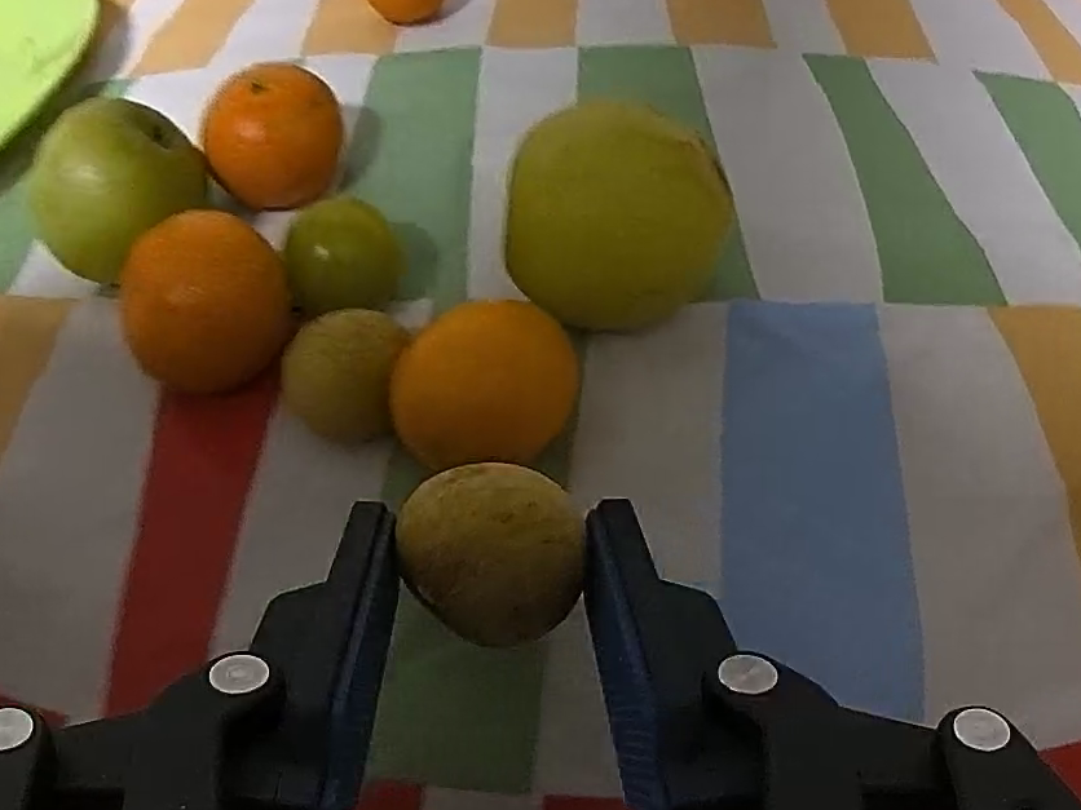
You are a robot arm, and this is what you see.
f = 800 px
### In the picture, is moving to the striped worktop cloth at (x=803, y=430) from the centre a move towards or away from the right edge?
Towards

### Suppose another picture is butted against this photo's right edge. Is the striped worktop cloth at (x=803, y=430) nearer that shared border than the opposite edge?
Yes

